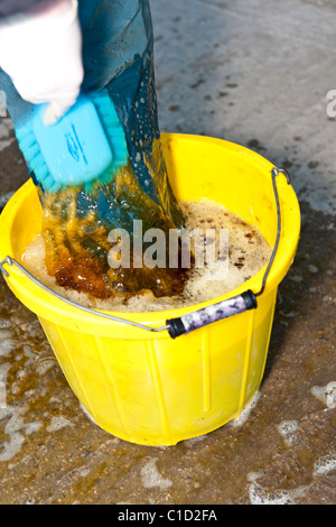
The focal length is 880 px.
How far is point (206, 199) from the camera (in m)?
1.140
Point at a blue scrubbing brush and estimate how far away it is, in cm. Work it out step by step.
Pixel: (75, 145)
Endpoints: (26, 158), (123, 131)
Size in pixels = √((123 − 26)² + (158 − 131)²) = 101 px
Physical size ≈ 10.3 cm
Depth = focal length × physical size ÷ size in pixels = 880 × 10.3 ÷ 101 = 89.7 cm
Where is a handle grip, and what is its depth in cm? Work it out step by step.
Pixel: (212, 314)
Endpoints: (168, 331), (255, 298)
Size in pixels = √((255 − 168)² + (331 − 298)²) = 93 px
Physical size ≈ 9.1 cm
Depth = focal length × physical size ÷ size in pixels = 880 × 9.1 ÷ 93 = 86.1 cm
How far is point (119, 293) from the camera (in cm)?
97.7
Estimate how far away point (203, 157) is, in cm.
109.3
